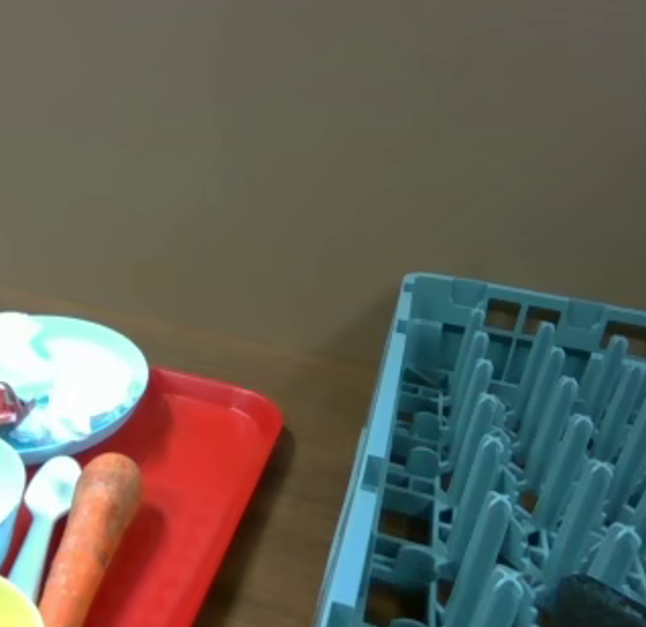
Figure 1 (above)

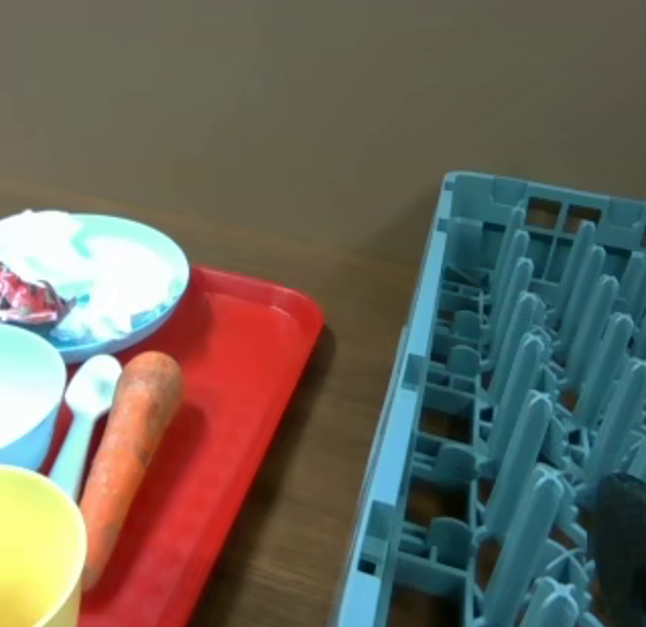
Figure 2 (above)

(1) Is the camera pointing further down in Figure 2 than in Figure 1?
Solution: yes
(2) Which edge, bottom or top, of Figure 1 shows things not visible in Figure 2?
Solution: top
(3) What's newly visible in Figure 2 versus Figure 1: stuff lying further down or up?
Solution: down
